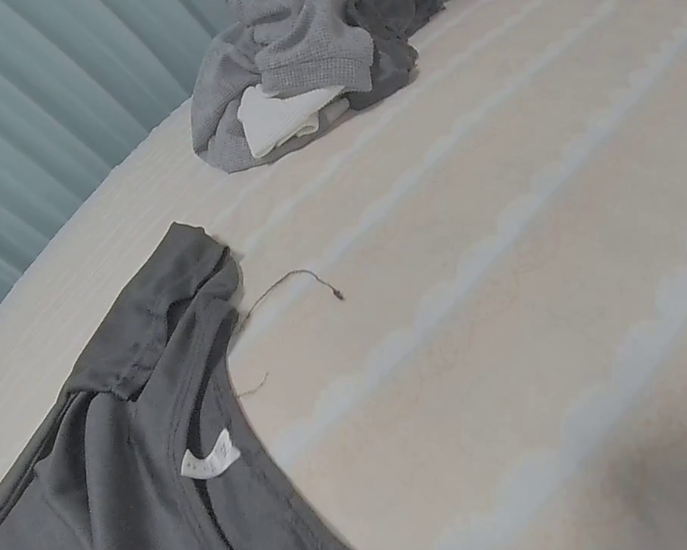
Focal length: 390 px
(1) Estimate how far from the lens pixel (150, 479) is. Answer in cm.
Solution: Around 16.4 cm.
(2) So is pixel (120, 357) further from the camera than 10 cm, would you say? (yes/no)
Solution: yes
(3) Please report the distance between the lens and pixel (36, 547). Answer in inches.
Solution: Looks like 6.6 in.
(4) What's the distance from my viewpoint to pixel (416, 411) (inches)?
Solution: About 5.5 in from the camera.
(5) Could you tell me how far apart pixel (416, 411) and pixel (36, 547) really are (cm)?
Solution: Approximately 26.3 cm.
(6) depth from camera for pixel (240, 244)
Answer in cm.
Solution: 28.9 cm, roughly.
